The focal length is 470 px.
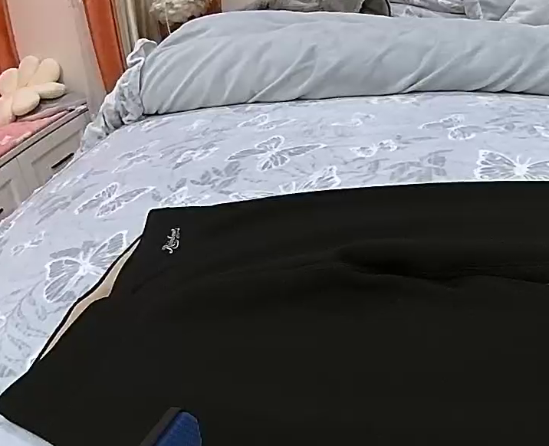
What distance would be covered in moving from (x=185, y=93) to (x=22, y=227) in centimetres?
54.6

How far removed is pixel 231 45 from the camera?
1.12 m

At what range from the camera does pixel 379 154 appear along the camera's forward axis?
0.67 meters

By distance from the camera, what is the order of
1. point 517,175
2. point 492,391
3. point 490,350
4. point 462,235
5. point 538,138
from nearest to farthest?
point 492,391, point 490,350, point 462,235, point 517,175, point 538,138

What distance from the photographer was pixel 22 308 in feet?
1.67

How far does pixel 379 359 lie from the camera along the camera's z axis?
1.018 ft

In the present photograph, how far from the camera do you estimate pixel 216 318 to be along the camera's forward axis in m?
0.39

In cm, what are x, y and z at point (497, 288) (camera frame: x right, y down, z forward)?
(17.5, 5.1, 34.1)

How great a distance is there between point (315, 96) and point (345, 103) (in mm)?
93

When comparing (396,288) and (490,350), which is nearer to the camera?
(490,350)

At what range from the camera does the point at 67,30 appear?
1.98m

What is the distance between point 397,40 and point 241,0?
1103 millimetres

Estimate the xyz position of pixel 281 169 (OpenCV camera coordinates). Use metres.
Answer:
(0.009, -0.077, 0.689)

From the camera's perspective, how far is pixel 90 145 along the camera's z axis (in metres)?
1.19

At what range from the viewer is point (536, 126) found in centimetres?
67.6

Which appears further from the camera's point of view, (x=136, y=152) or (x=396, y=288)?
(x=136, y=152)

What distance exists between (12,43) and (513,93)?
94.99 inches

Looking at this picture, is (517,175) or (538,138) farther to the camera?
(538,138)

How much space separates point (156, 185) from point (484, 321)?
0.57m

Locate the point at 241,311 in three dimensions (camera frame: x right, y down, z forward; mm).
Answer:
(-28, 72, 387)

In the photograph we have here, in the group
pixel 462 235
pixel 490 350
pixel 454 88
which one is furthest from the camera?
pixel 454 88

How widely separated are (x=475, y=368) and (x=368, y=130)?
555 mm

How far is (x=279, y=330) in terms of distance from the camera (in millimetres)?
357
